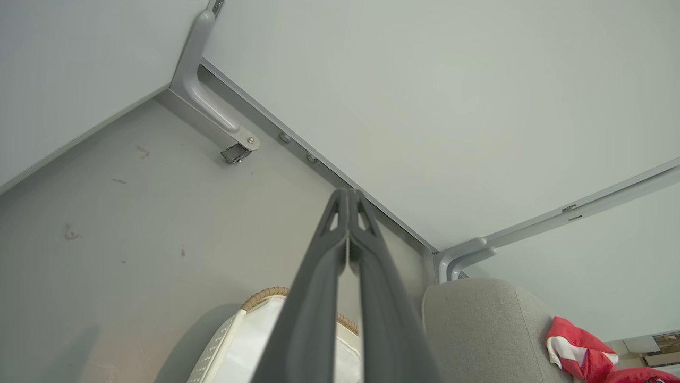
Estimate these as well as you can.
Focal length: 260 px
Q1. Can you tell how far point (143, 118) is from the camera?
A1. 51.9 centimetres.

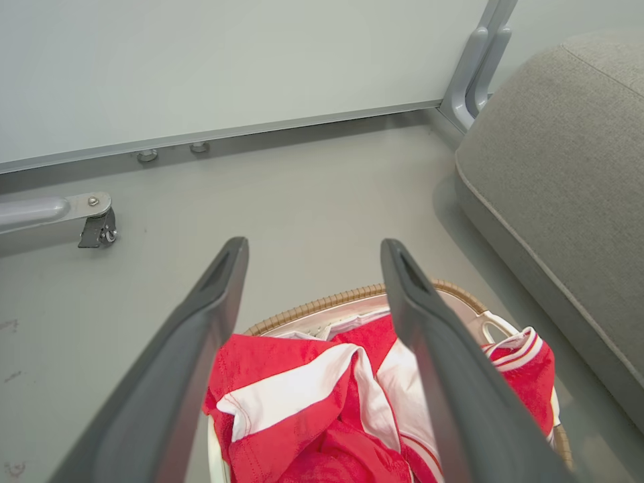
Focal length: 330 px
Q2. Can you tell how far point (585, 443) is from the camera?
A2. 44.2 centimetres.

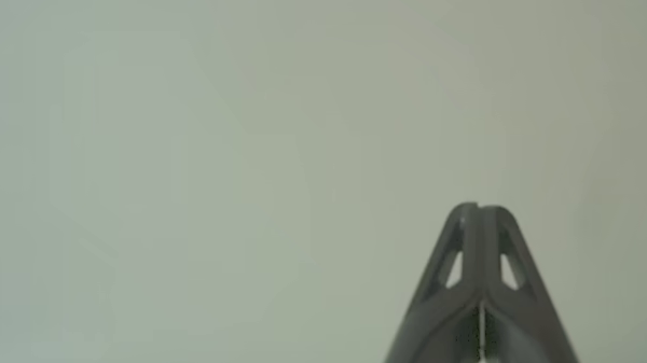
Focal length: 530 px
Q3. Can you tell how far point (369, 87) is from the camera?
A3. 64.7 centimetres.

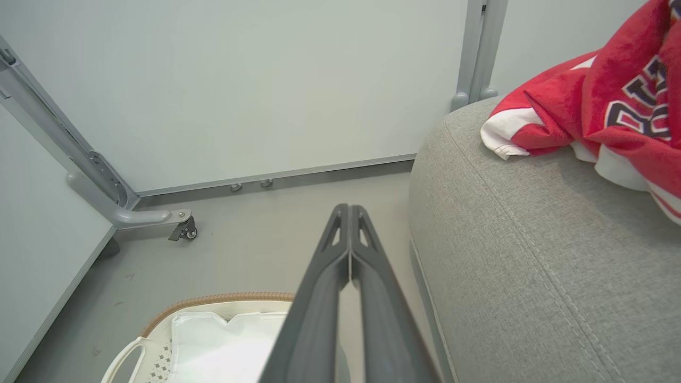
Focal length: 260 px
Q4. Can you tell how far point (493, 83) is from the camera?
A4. 60.6 centimetres.

